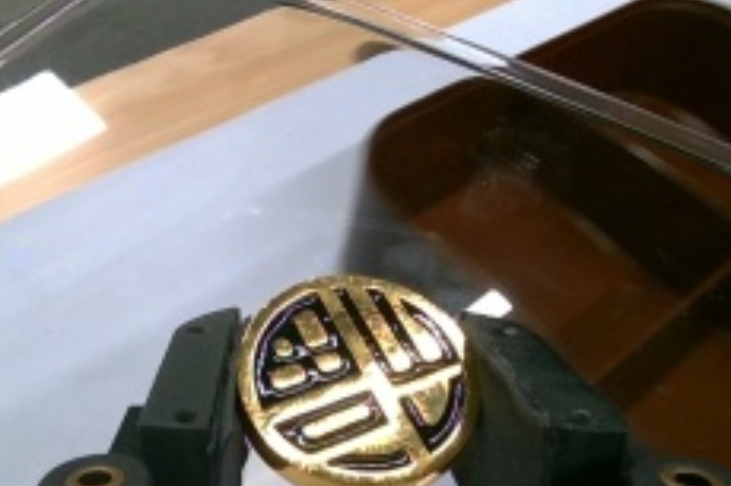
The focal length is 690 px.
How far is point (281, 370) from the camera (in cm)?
9.3
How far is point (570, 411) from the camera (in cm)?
7.4
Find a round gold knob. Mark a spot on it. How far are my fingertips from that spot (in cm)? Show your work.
Where the fingertips would meet: at (348, 376), depth ≈ 11.4 cm
Round gold knob: at (354, 389), depth ≈ 9.1 cm
Forward = object depth - fingertip depth = 9.1 - 11.4 = -2.3 cm
Right of the fingertips ≈ -0.1 cm
Down from the fingertips ≈ 0.0 cm
Distance = √(forward² + right² + down²) = √((-2.3)² + (-0.1)² + 0.0²) = 2.3 cm
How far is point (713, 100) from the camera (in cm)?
37.2
